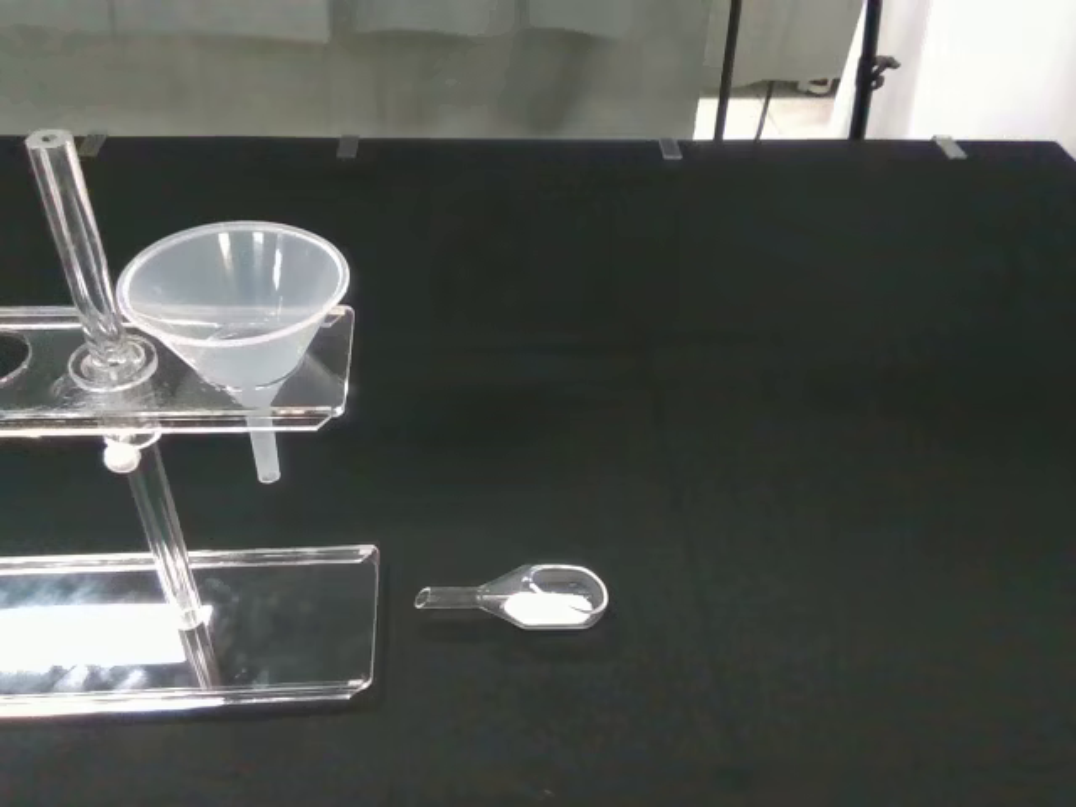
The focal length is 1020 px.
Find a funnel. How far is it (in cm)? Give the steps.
Pixel: (236, 301)
Endpoints: (198, 374), (342, 256)
Span in pixels = √((342 - 198)² + (374 - 256)²) = 186 px
Physical span ≈ 7.6 cm
Distance from the camera = focal length · physical span / span in pixels = 1020 · 7.6 / 186 = 41.7 cm
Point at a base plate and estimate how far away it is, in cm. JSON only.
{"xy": [286, 631], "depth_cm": 55.6}
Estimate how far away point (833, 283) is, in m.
0.85
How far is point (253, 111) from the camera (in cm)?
130.8
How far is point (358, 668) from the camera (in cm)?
54.1
